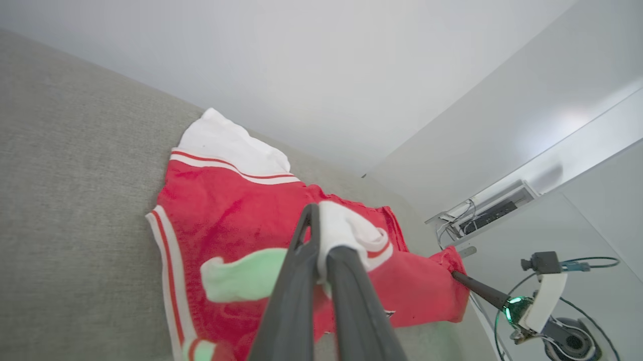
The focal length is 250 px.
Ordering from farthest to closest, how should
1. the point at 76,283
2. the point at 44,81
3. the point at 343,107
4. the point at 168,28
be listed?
the point at 343,107 > the point at 168,28 > the point at 44,81 > the point at 76,283

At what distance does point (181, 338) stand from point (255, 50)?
42.9 cm

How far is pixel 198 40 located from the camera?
397mm

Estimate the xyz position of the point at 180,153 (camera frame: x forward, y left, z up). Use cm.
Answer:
(26.2, 14.6, 2.1)

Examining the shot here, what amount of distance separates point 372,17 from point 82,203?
49.2cm

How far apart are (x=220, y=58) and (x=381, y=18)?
0.987 ft

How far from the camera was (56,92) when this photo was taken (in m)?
0.221

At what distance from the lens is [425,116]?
70.8 cm

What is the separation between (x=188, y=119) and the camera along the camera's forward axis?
12.24 inches

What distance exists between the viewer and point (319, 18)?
424 mm

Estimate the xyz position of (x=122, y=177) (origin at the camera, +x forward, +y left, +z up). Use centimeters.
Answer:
(20.8, 16.7, -0.4)

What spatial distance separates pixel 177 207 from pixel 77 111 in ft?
0.433

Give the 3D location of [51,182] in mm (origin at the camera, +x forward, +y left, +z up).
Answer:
(173, 194, -7)

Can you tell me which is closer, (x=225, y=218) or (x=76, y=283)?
(x=76, y=283)

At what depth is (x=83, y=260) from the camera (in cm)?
15.7

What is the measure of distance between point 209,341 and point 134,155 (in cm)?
17.5

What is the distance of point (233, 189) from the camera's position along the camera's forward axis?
26.9 centimetres

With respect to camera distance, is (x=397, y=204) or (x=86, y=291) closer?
(x=86, y=291)

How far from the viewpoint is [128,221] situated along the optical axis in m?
0.189

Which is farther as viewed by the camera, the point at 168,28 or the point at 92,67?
the point at 168,28

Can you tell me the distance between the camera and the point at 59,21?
318mm

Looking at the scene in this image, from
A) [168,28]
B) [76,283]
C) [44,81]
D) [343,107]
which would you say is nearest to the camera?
[76,283]

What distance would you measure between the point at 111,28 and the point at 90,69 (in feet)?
0.430
